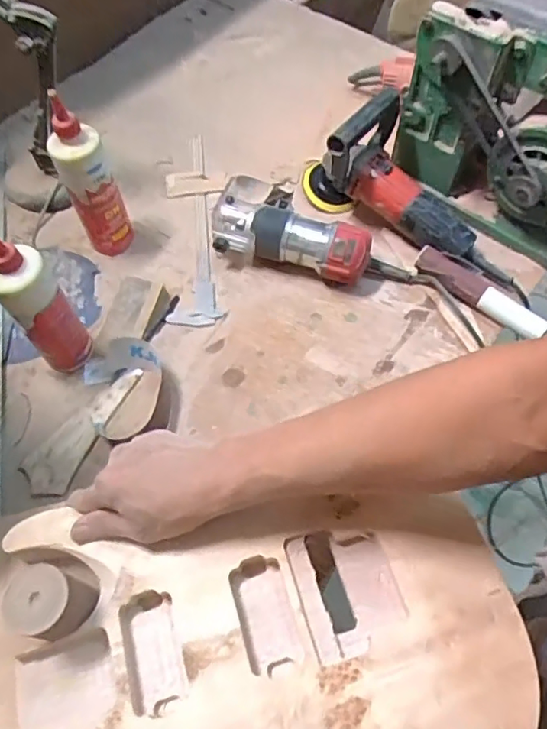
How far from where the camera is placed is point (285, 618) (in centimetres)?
43.9

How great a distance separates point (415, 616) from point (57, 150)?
2.054ft

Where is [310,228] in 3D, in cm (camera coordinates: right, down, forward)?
(5.0, -18.4, 75.9)

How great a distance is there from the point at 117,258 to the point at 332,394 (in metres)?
0.369

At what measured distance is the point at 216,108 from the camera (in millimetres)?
1040

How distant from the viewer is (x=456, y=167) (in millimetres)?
792

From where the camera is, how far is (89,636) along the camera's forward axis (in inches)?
17.16

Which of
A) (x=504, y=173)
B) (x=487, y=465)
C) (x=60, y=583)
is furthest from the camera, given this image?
(x=504, y=173)

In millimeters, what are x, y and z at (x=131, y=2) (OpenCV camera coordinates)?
(-253, -645, 1005)

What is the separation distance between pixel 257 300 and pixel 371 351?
0.556 ft

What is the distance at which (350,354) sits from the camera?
2.419 feet

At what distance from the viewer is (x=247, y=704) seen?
1.294ft

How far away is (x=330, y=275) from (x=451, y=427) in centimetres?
43.7

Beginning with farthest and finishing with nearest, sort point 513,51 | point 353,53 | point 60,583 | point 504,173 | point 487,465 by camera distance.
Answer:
point 353,53
point 504,173
point 513,51
point 60,583
point 487,465

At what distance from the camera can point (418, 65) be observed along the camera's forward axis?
2.287ft

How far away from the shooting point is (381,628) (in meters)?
0.430

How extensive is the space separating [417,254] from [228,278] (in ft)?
0.885

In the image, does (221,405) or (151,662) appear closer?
(151,662)

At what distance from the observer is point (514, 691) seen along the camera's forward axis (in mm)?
401

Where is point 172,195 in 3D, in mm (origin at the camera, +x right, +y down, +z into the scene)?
(-157, -263, 874)

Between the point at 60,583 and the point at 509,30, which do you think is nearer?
the point at 60,583

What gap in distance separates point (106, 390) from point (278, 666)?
408mm
